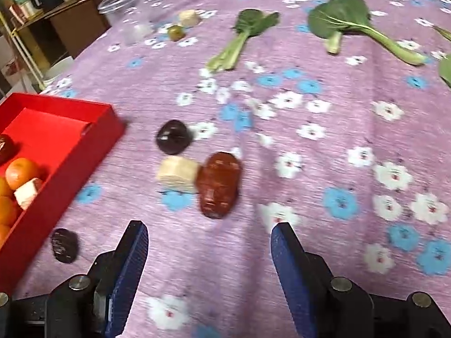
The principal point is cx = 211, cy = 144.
Estimate the offset from the camera to the dark plum in mm, expressed along x right, y down, z forward.
(-27, -12, 225)

Relative to the camera, what is the 3D location of the red date? Give three values in mm along the axes x right, y down, z forward.
(7, 19, 177)

